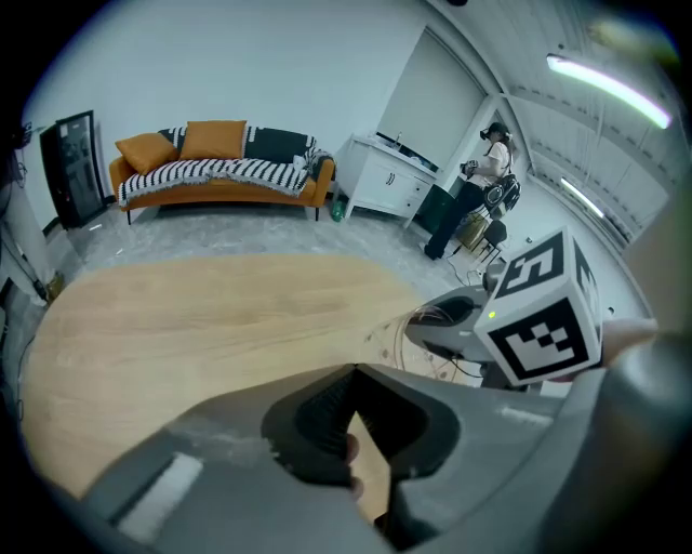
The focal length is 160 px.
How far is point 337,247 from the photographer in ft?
4.014

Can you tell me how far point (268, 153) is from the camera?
1134 mm

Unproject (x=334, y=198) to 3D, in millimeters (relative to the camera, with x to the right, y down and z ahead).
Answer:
(-179, -953, 1768)

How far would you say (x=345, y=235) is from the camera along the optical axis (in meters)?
1.377

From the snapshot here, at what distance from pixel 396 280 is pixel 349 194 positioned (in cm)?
136.8

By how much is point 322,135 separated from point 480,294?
1835 millimetres

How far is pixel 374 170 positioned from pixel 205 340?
63.71 inches

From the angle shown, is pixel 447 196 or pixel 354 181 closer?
pixel 354 181

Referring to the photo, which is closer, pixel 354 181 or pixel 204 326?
pixel 204 326

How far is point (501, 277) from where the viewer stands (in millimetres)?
98

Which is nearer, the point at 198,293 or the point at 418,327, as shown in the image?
the point at 418,327

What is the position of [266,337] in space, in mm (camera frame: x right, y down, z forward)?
(-126, 86, 224)

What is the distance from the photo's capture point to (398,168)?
133.7 cm

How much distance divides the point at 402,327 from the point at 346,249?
3.570 ft

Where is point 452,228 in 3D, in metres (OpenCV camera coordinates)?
(1.020, -0.516, 1.430)

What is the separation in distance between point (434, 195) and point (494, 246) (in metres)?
1.363

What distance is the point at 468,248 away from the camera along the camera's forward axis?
8.555ft

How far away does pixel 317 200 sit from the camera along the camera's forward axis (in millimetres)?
1177

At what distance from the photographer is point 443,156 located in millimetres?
1865

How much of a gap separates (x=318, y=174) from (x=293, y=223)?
42.5 centimetres

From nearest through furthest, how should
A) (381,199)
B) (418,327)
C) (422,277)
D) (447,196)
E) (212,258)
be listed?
(418,327) → (212,258) → (422,277) → (381,199) → (447,196)

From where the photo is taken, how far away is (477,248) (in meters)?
2.683

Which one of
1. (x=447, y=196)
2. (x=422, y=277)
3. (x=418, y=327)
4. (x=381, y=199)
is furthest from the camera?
(x=447, y=196)
